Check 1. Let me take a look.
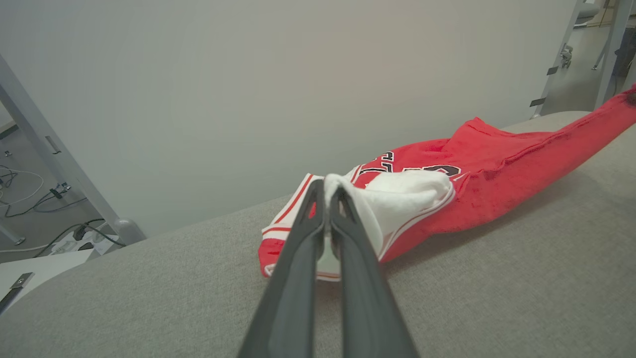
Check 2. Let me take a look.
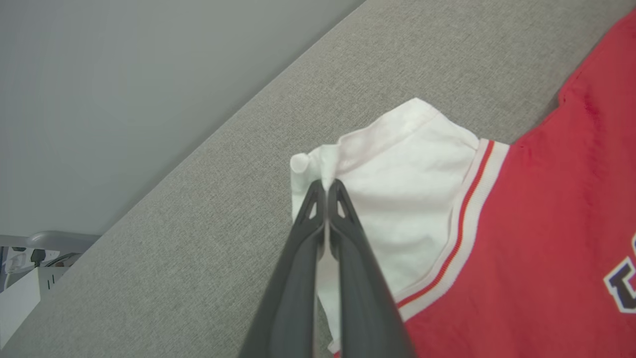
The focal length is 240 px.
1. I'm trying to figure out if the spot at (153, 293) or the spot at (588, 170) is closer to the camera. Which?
spot at (588, 170)
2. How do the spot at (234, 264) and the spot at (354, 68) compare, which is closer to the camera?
spot at (234, 264)
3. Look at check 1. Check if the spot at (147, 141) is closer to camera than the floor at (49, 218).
yes
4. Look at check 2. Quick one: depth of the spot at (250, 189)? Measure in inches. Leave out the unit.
7.7
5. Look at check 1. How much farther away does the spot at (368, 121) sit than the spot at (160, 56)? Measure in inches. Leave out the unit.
7.3
